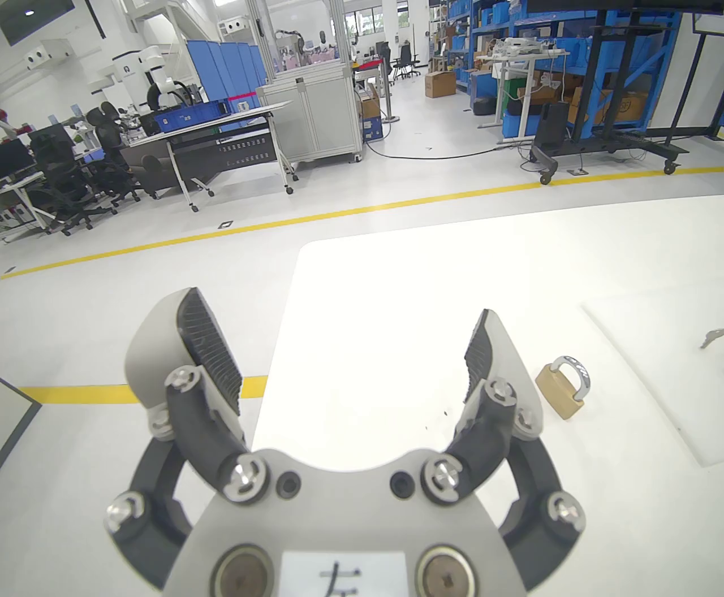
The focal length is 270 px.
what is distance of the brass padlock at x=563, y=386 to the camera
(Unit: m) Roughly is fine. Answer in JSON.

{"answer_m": 0.24}

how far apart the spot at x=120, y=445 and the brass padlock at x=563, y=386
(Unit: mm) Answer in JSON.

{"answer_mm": 1462}

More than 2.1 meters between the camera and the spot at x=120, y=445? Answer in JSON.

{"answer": false}

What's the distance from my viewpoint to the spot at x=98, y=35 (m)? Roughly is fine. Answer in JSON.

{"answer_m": 3.79}

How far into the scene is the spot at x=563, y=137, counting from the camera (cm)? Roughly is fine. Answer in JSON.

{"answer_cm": 190}

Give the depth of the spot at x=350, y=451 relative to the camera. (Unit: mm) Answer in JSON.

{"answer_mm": 262}

